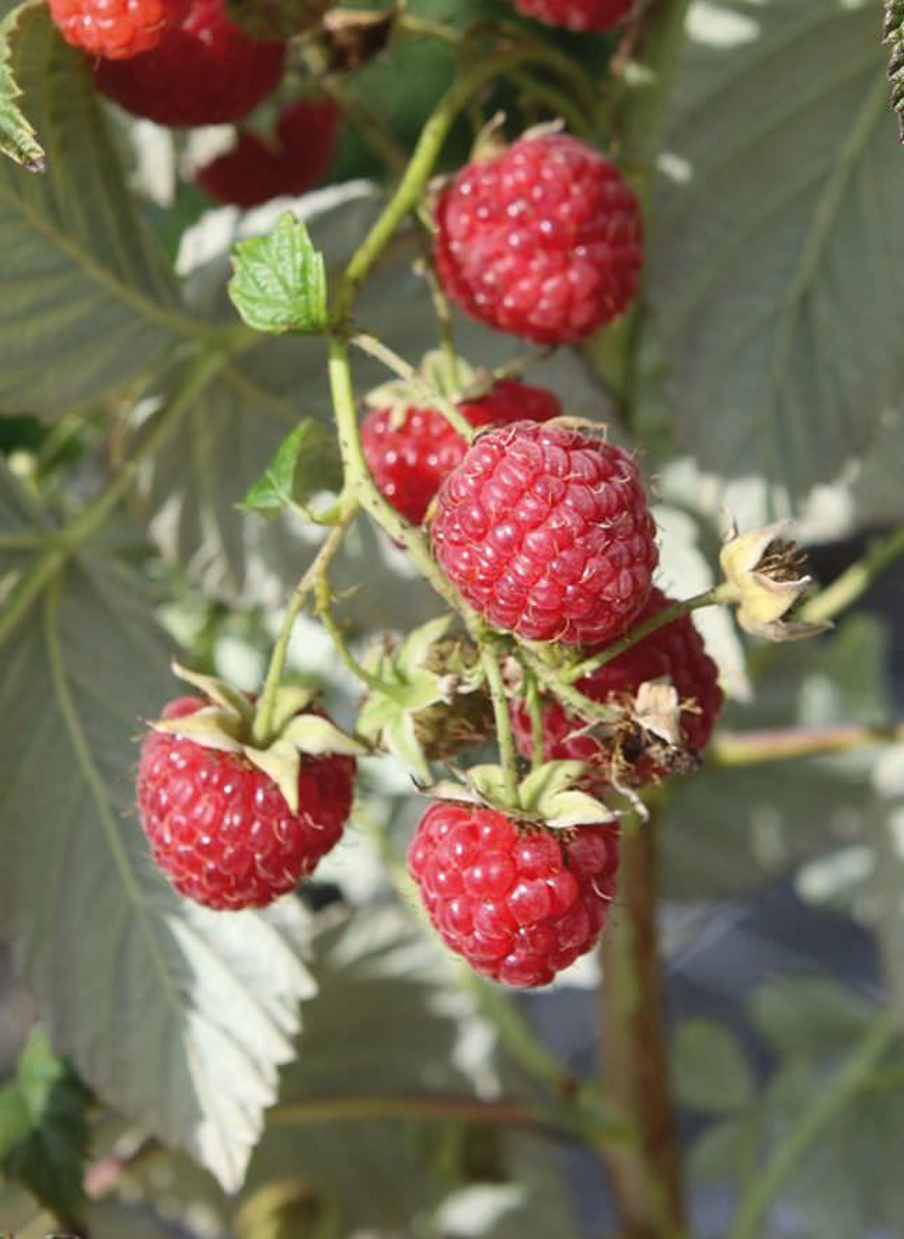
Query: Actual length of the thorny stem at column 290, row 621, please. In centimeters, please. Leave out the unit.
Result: 2.3
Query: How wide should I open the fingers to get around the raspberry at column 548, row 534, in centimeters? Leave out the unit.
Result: 1.9
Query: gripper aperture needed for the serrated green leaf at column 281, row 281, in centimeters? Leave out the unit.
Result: 0.9
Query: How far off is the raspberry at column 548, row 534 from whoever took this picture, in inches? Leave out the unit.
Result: 8.1
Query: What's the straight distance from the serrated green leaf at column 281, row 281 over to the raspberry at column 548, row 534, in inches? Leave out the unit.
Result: 1.5
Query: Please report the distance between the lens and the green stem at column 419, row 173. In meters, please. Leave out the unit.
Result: 0.245
